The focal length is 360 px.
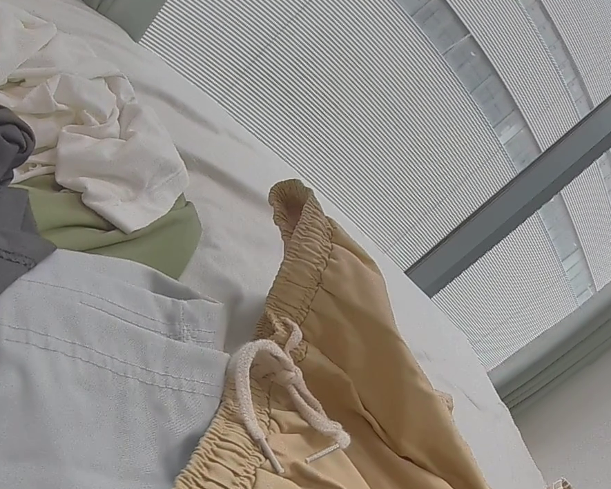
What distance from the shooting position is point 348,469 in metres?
0.174

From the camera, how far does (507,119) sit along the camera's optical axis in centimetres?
130.9

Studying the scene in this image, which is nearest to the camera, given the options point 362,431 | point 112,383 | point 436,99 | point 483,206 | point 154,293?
point 112,383

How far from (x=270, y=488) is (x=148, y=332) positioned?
9.4 centimetres

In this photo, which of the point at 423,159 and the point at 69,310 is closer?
the point at 69,310

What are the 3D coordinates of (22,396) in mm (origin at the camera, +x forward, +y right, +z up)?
(93, -97, -45)

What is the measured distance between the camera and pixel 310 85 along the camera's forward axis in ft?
3.883

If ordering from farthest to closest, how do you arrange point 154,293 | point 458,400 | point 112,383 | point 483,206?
point 483,206 → point 458,400 → point 154,293 → point 112,383

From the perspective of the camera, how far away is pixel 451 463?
241mm

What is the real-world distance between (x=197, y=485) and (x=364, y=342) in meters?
0.158

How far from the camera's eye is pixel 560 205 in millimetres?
1385

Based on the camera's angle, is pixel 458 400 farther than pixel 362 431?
Yes

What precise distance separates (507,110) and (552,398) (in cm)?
153.3

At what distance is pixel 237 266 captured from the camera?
34.1cm

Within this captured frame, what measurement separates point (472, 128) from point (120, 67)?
119.4 centimetres

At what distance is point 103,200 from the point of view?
0.207 m

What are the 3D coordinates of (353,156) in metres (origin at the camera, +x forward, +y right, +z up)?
(1.314, 0.169, 0.318)

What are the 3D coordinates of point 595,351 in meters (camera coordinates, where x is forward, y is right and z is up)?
(1.593, 1.608, -0.471)

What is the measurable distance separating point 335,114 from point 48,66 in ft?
3.634

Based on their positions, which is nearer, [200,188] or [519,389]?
[200,188]

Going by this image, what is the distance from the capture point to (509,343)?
169.9cm

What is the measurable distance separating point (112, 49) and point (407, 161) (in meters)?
1.029

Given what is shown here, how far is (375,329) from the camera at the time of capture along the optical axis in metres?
0.244
